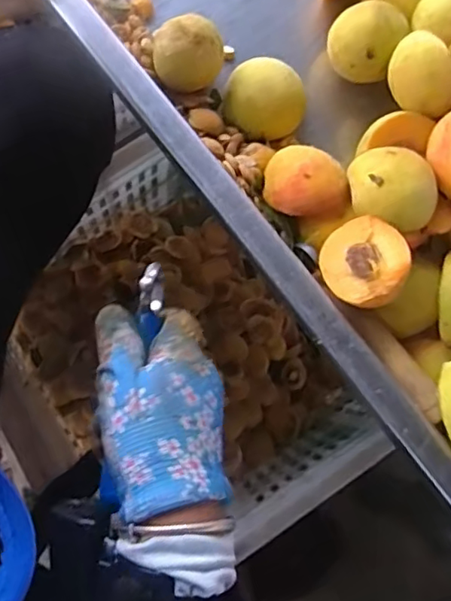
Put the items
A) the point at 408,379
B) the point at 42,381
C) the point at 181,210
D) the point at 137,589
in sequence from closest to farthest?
the point at 137,589
the point at 408,379
the point at 42,381
the point at 181,210

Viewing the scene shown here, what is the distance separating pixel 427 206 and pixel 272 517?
0.29 metres

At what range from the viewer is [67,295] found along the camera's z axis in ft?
1.99

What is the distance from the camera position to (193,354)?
0.33m

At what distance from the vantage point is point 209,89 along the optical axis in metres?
0.43

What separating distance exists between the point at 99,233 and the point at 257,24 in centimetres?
31.3

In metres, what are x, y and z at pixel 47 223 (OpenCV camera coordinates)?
(-0.146, -0.064, 0.440)

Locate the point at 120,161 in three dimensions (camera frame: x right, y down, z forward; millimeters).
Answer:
(-106, -140, 537)

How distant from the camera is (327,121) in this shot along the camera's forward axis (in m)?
0.49

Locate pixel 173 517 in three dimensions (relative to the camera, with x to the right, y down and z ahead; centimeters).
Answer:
(-2.7, 10.2, 28.4)

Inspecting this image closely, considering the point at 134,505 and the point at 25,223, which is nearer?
the point at 134,505

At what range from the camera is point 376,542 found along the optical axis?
75.5cm

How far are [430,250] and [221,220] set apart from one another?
14.8 cm

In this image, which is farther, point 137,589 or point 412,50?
point 412,50

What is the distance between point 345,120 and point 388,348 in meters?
0.22

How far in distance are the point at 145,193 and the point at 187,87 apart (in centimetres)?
26.4

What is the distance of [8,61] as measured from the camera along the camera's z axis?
37.5 centimetres

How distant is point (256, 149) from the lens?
41.0 cm

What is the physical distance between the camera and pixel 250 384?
649 mm

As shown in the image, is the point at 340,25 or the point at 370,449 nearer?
the point at 340,25

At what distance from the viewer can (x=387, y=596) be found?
29.07 inches

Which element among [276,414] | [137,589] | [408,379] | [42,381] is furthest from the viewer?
[276,414]

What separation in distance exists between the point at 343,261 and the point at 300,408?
36.7 centimetres
